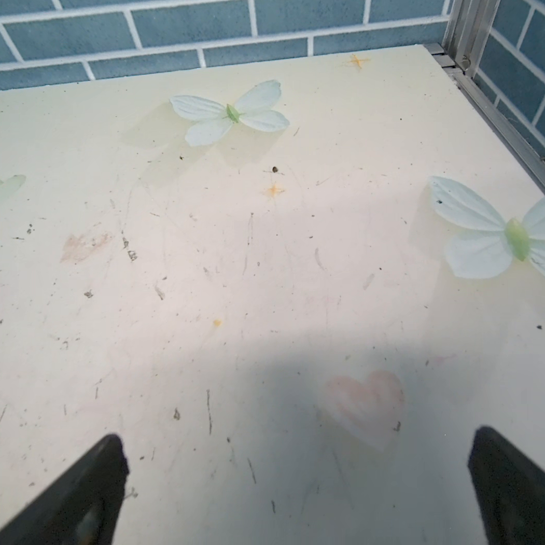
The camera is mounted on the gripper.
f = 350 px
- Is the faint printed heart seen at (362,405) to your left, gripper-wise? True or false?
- false
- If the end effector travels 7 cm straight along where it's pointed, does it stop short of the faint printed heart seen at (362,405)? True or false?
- false
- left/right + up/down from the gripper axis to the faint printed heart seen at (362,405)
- right 3.4 cm, down 4.7 cm
